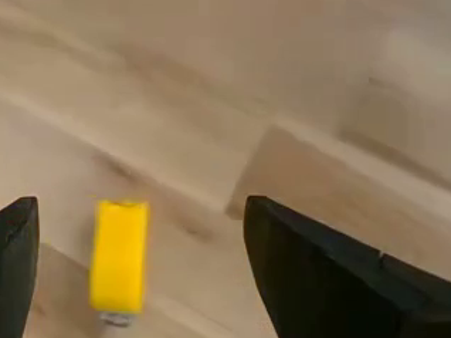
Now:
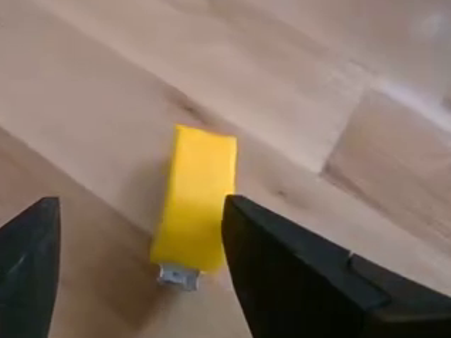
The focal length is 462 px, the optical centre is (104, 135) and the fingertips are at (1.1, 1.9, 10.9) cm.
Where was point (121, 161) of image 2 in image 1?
[68, 219]
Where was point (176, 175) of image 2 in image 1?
[99, 243]
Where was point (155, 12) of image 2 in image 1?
[79, 78]
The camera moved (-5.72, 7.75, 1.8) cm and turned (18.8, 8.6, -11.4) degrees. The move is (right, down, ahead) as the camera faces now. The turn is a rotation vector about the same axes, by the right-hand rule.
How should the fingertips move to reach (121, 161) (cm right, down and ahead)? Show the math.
In image 1: (68, 219)
Lens distortion: small
Corrected for the turn = (68, 219) rotated by (-18.8, -8.6, 11.4) degrees = (-48, 378)
Parallax in y = 378 - 161 = 217 px
Pixels from centre = 378 - 135 = 243 px
Depth = (focal length * move down - pixels from centre * move ahead) / parallax = (462 * 7.75 - 243 * 1.8) / 217 = (3580.5 - 437.4) / 217 = 3143.1 / 217 = 14.5 cm
Right of the camera = (x - centre x) * depth / focal length = (121 - 104) * 14.5 / 462 = 0.5 cm
Down from the camera = (y - centre y) * depth / focal length = (161 - 135) * 14.5 / 462 = 0.8 cm
From the fingertips = (right, down, depth) - fingertips = (0.5, 0.8, 14.5) - (1.1, 1.9, 10.9) = (-0.6, -1.1, 3.6) cm
If I closed now, would that point be between the fingertips? no
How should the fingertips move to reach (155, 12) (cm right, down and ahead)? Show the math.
In image 1: (79, 78)
Lens distortion: small
Corrected for the turn = (79, 78) rotated by (-18.8, -8.6, 11.4) degrees = (4, 220)
Parallax in y = 220 - 12 = 208 px
Pixels from centre = 220 - 135 = 85 px
Depth = (focal length * move down - pixels from centre * move ahead) / parallax = (462 * 7.75 - 85 * 1.8) / 208 = (3580.5 - 153) / 208 = 3427.5 / 208 = 16.5 cm
Right of the camera = (x - centre x) * depth / focal length = (155 - 104) * 16.5 / 462 = 1.8 cm
Down from the camera = (y - centre y) * depth / focal length = (12 - 135) * 16.5 / 462 = -4.4 cm
From the fingertips = (right, down, depth) - fingertips = (1.8, -4.4, 16.5) - (1.1, 1.9, 10.9) = (0.7, -6.3, 5.6) cm
If I closed now, would that point be between the fingertips? no
